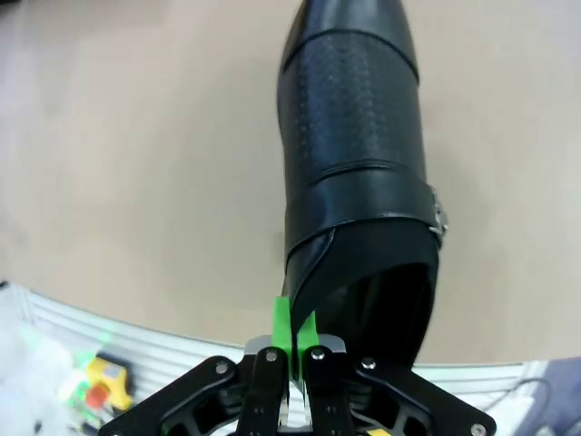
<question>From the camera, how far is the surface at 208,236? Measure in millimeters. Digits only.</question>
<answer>281</answer>
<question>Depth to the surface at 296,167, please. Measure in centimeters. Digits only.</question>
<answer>12.5</answer>
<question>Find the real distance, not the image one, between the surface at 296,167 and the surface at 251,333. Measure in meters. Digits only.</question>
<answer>0.221</answer>
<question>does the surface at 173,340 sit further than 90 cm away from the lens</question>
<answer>no</answer>
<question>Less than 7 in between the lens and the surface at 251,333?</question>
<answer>no</answer>
